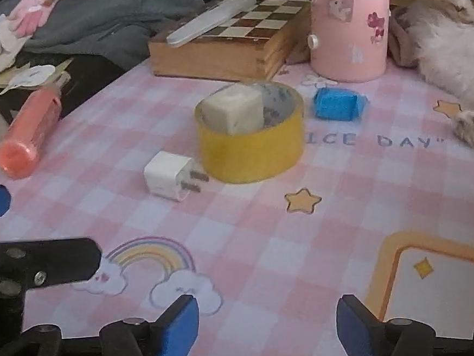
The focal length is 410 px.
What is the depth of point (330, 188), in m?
0.293
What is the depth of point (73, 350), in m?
0.080
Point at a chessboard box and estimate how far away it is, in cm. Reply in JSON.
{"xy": [246, 49], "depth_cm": 39.6}
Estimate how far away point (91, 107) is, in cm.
41.6
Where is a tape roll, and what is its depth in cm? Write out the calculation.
Location: (261, 155)
Edge pixels: (199, 141), (303, 126)
Apparent span = sqrt((303 - 199)^2 + (141 - 126)^2) = 105 px
Physical span ≈ 7.9 cm
Distance = focal length * physical span / apparent span = 410 * 7.9 / 105 = 30.8 cm
